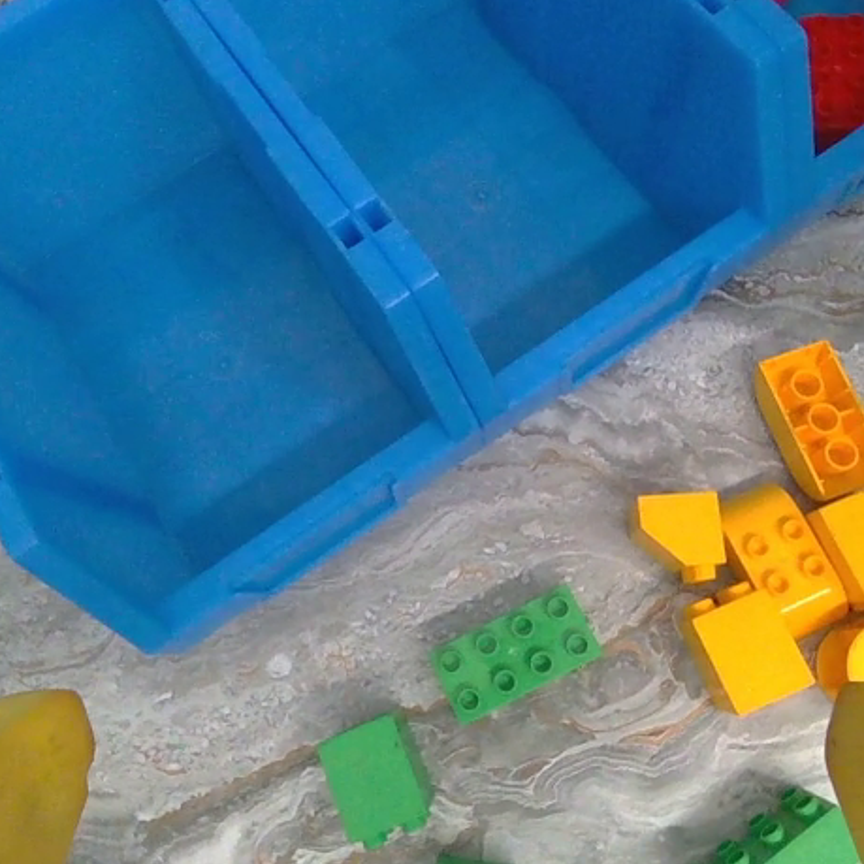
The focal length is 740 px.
> If a curtain were drawn across the photo starting from the left edge, would the blue tray at (228, 262) be hidden before the centre is?
Yes
> Splitting the photo down the middle, which half would be safe to throw away if the part of the blue tray at (228, 262) is needed, left or right?
Right
